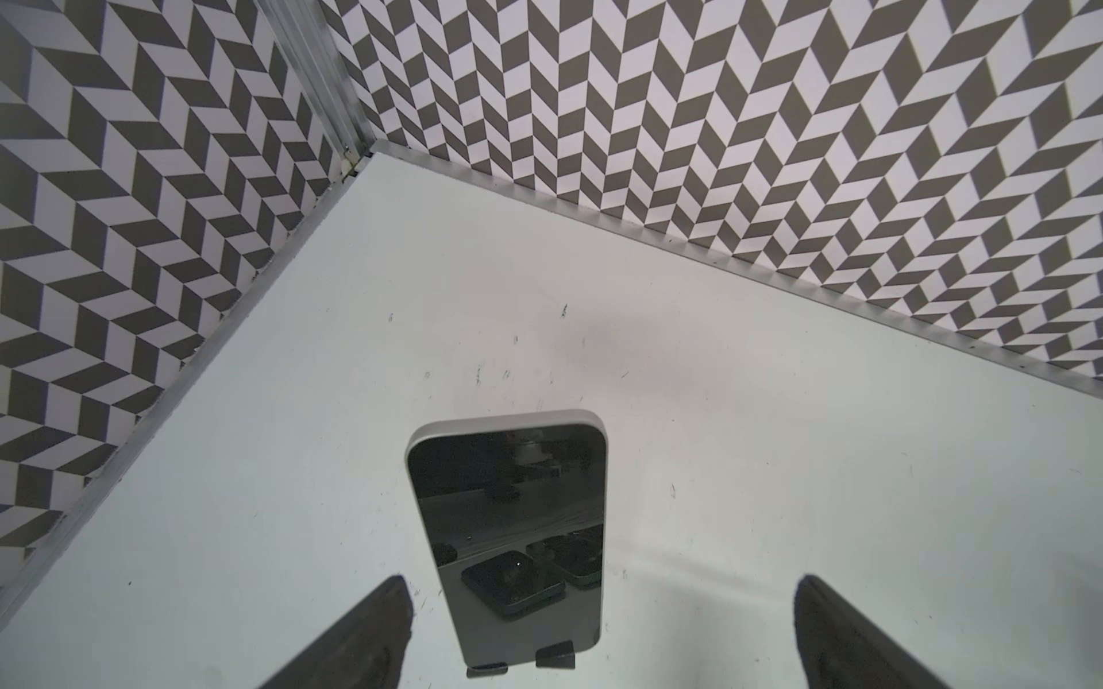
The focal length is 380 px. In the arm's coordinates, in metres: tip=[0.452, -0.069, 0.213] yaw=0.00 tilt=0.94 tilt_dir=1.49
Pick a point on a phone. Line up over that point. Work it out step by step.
Phone: at (507, 580)
Where the gripper would land: (562, 591)
Gap right in the image ~ -0.026 m
Gap up in the image ~ 0.004 m
Image right, in the arm's axes = (cos(yaw), sin(yaw)) = (cos(0.00), sin(0.00)) = (1.000, 0.000)
Image up, in the arm's axes = (-sin(yaw), cos(yaw)) = (0.000, 1.000)
Move = gap right * image right + gap up * image up = -0.026 * (1.000, 0.000) + 0.004 * (0.000, 1.000) = (-0.026, 0.004) m
Target = tip + move = (0.452, -0.069) + (-0.026, 0.004) = (0.426, -0.065) m
Distance to move = sqrt((-0.026)**2 + 0.004**2) = 0.026 m
Lined up before moving (within 0.02 m)? 0.026 >= 0.02, so no
